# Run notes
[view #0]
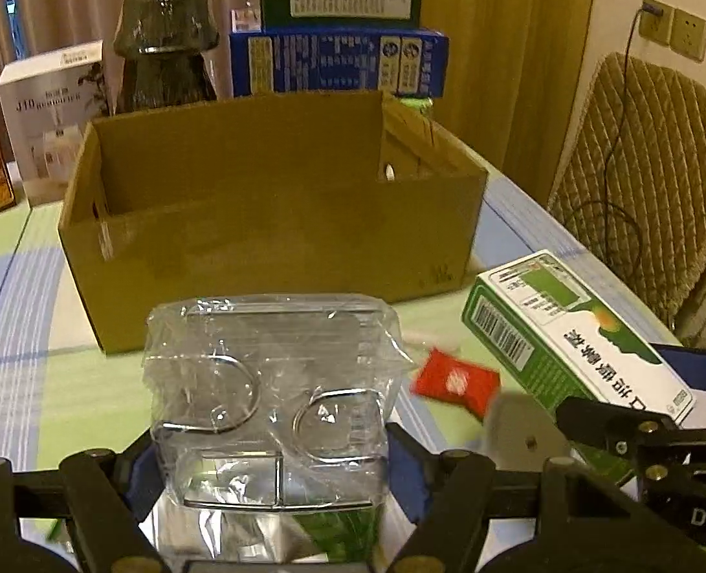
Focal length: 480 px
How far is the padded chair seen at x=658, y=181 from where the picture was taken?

It's roughly 31.7 inches from the lens.

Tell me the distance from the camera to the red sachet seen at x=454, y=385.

Its depth is about 14.1 inches.

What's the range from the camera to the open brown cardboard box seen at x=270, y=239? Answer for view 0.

That's 13.9 inches.

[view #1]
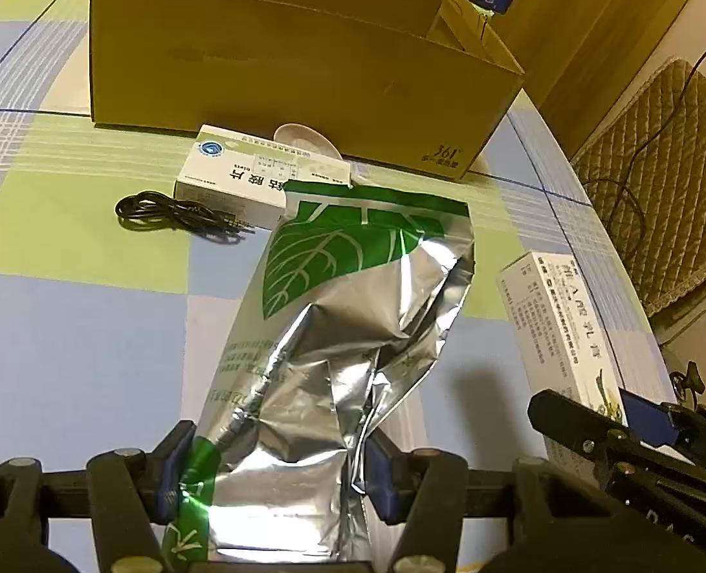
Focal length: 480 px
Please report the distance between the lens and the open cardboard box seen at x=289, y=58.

Estimated at 12.6 inches.

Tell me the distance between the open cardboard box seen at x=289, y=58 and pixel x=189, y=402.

It's about 9.6 inches.

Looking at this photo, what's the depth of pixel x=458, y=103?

14.7 inches.

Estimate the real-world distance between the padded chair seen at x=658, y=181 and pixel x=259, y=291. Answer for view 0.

Around 32.9 inches, point to point.

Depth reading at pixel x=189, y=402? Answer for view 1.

Looks like 9.8 inches.

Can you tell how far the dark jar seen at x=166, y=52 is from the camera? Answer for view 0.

It's roughly 18.2 inches from the lens.

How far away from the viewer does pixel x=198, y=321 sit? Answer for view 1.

I'd say 11.0 inches.

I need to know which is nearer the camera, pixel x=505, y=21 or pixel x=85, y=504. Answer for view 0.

I'd say pixel x=85, y=504.

